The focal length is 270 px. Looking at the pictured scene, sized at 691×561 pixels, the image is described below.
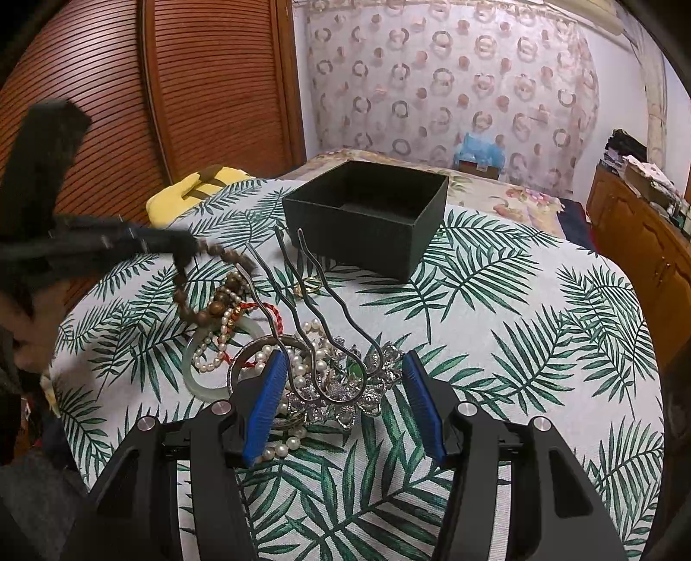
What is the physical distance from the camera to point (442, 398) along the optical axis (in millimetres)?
82

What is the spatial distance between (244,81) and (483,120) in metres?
1.605

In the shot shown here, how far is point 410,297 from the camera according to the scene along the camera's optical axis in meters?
0.210

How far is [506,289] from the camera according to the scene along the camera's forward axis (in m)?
0.207

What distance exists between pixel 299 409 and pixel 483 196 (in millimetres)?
1178

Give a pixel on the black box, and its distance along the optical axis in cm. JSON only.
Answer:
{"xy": [367, 225], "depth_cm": 20.2}

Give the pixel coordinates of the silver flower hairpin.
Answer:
(345, 383)

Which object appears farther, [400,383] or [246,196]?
[246,196]

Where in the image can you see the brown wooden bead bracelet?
[202,276]

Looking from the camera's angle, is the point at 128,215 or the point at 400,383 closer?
the point at 400,383

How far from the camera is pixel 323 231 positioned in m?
0.233

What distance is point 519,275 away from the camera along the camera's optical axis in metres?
0.219

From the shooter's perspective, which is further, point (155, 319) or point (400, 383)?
point (155, 319)

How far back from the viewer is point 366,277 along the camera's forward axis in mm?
230

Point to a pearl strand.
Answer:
(298, 367)

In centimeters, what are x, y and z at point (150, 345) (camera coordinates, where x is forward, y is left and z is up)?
(18.8, 17.3, -4.8)

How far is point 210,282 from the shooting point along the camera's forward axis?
244mm

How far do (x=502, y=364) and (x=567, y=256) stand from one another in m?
0.200

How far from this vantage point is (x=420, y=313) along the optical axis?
0.197 m

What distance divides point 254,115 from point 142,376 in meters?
1.212

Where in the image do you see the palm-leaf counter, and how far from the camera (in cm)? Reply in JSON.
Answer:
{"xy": [518, 311], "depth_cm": 18.8}

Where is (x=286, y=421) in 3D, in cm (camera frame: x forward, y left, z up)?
(13.3, 3.2, -7.2)

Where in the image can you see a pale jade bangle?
(194, 370)
